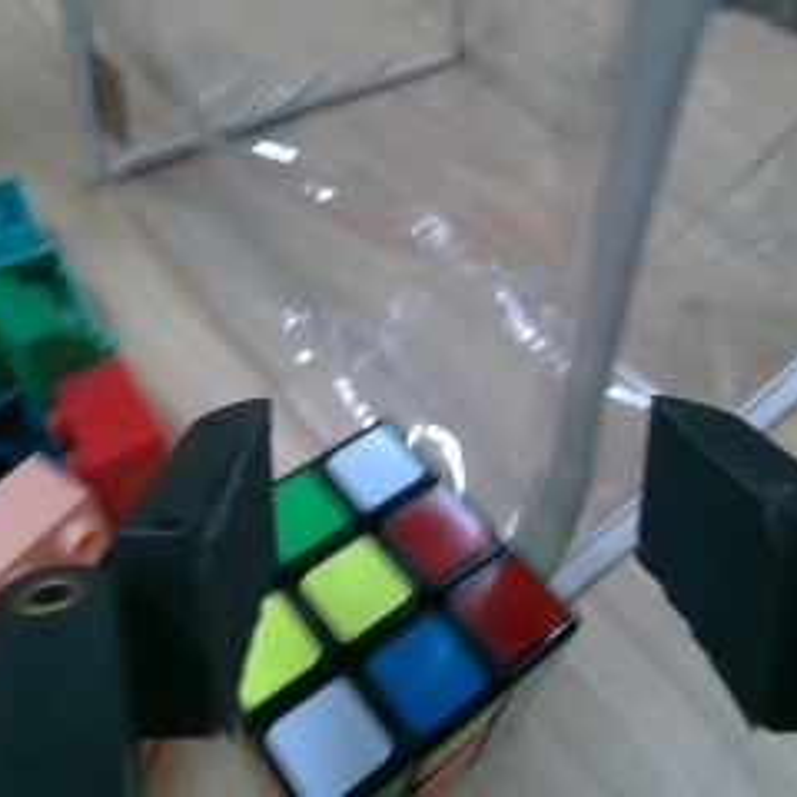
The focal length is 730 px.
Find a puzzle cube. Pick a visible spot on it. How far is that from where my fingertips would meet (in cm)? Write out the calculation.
Where the fingertips would meet: pixel (454, 440), depth ≈ 11.2 cm
Puzzle cube: pixel (410, 639), depth ≈ 12.4 cm
Forward = object depth - fingertip depth = 12.4 - 11.2 = 1.2 cm
Right of the fingertips ≈ -0.7 cm
Down from the fingertips ≈ 3.5 cm
Straight-line distance = √(forward² + right² + down²) = √(1.2² + (-0.7)² + 3.5²) = 3.8 cm
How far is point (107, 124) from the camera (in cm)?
27.3
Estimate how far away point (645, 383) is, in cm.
23.6
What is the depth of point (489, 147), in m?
0.325
